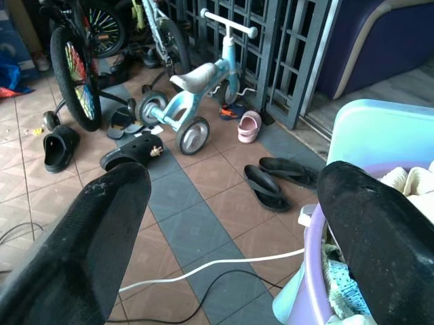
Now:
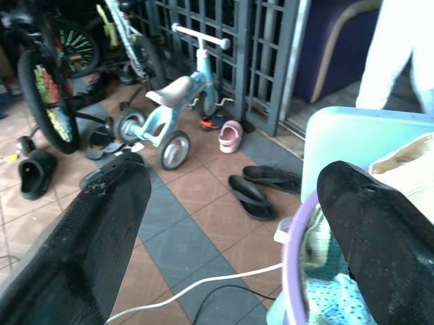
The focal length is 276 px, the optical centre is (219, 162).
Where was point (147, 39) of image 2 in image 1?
[174, 23]
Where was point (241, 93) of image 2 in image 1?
[263, 84]
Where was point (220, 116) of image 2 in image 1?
[240, 105]
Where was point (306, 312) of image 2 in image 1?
[327, 290]
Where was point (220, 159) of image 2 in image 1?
[237, 148]
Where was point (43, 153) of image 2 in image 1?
[66, 129]
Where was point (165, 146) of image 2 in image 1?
[184, 131]
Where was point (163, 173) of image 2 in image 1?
[181, 157]
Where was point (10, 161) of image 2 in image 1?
[35, 134]
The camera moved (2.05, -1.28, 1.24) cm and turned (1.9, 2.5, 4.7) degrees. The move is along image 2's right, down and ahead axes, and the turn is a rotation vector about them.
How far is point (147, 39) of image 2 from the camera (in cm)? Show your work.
Match in image 1: (174, 23)
Lens distortion: small
Without the rotation = (174, 23) rotated by (-1.9, -2.5, -4.7) degrees = (152, 38)
Shift in x = 152 - 147 = 5 px, too small to triangulate
Depth by eye ≈ 127.7 cm
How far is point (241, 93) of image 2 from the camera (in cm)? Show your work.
Match in image 1: (263, 84)
Lens distortion: small
Without the rotation = (263, 84) rotated by (-1.9, -2.5, -4.7) degrees = (244, 91)
Shift in x = 244 - 241 = 3 px, too small to triangulate
Depth by eye ≈ 126.5 cm
